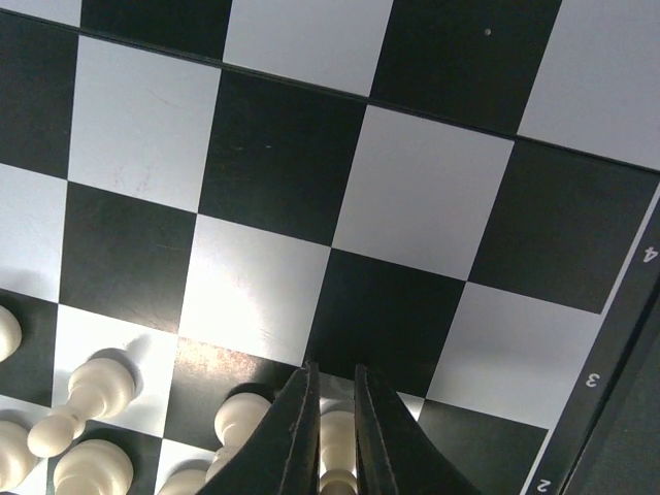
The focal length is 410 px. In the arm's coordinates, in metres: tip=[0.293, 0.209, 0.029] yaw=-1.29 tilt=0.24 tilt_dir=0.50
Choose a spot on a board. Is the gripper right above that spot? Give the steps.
Board: pixel (243, 195)
Spot straight below the gripper: (338, 381)
Error right in the picture: about -0.020 m
Error up in the picture: about 0.045 m
Picture right, in the arm's axes = (cos(yaw), sin(yaw)) = (cos(-1.29), sin(-1.29)) = (0.277, -0.961)
Picture up, in the arm's axes = (-sin(yaw), cos(yaw)) = (0.961, 0.277)
Move = error right * picture right + error up * picture up = -0.020 * (0.277, -0.961) + 0.045 * (0.961, 0.277) = (0.038, 0.032) m
New position = tip + move = (0.293, 0.209) + (0.038, 0.032) = (0.331, 0.241) m
Distance to move = sqrt(0.038^2 + 0.032^2) = 0.050 m
Lined up (within 0.02 m)? 0.050 >= 0.02, so no
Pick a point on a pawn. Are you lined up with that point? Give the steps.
Pawn: pixel (101, 386)
Spot straight below the gripper: (338, 381)
Error right in the picture: about -0.056 m
Error up in the picture: about 0.000 m
Picture right, in the arm's axes = (cos(yaw), sin(yaw)) = (cos(-1.29), sin(-1.29)) = (0.277, -0.961)
Picture up, in the arm's axes = (-sin(yaw), cos(yaw)) = (0.961, 0.277)
Move = error right * picture right + error up * picture up = -0.056 * (0.277, -0.961) + 0.000 * (0.961, 0.277) = (-0.016, 0.054) m
New position = tip + move = (0.293, 0.209) + (-0.016, 0.054) = (0.277, 0.263) m
Distance to move = sqrt((-0.016)^2 + 0.054^2) = 0.056 m
Lined up (within 0.02 m)? 0.056 >= 0.02, so no
